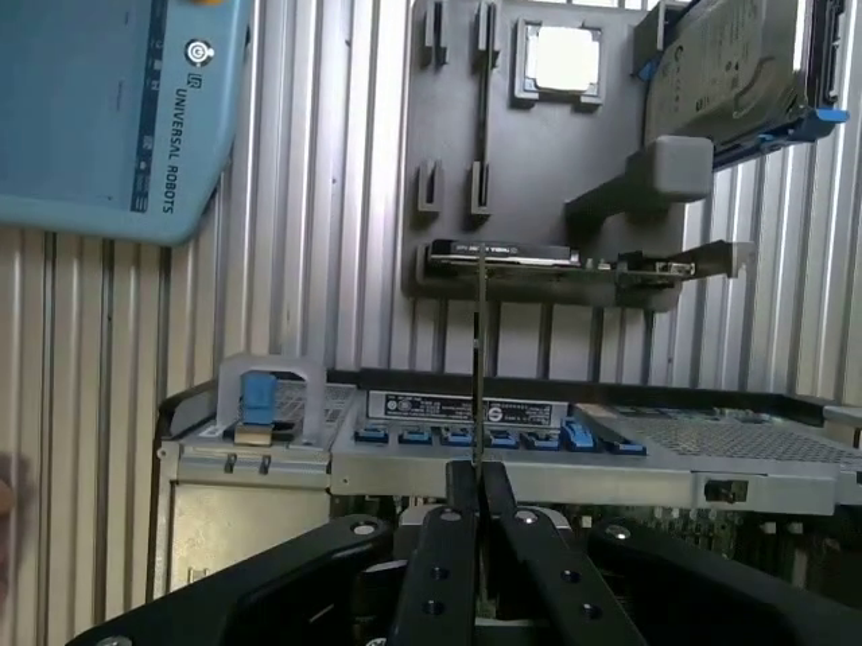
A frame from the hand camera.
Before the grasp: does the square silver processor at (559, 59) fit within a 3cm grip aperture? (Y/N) N
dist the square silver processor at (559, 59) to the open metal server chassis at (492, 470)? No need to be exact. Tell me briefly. Just about 33cm.
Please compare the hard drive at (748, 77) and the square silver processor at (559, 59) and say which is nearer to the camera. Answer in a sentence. The nearer one is the hard drive.
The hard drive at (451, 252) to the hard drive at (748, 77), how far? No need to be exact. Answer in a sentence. I get 18cm.
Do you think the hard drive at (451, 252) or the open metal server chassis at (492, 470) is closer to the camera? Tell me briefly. The open metal server chassis, I think.
